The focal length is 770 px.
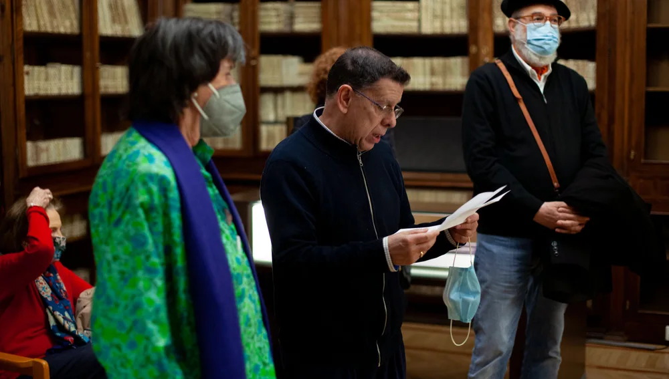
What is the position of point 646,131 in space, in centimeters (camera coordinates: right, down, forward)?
(193, -36, 478)

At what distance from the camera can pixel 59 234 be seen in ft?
10.2

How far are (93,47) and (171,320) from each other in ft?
12.9

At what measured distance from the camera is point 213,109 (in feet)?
4.75

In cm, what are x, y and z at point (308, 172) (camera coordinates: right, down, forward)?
(-7, -4, 192)

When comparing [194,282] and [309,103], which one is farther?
[309,103]

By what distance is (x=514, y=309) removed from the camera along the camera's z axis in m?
2.94

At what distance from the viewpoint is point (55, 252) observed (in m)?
3.10

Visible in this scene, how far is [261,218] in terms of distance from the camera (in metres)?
3.84

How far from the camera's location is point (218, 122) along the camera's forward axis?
1.48 metres

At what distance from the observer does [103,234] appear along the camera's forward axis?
1.32 metres

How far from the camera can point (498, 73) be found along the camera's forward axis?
9.80 feet

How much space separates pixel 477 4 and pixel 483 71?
2.14 meters

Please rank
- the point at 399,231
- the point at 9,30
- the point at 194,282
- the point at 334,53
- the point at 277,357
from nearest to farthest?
the point at 194,282
the point at 399,231
the point at 277,357
the point at 334,53
the point at 9,30

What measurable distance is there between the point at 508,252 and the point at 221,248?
1750 mm

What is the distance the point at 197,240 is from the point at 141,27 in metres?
4.57

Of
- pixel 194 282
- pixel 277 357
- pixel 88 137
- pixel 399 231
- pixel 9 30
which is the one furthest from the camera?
pixel 88 137

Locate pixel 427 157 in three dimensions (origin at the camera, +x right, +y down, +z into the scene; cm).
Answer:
(65, -22, 539)

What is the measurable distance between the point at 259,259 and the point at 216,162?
6.65ft

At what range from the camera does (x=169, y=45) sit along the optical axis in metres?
1.36

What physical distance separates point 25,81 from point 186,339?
358 cm

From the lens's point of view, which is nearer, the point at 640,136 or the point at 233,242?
the point at 233,242

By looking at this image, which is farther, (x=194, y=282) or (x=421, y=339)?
(x=421, y=339)
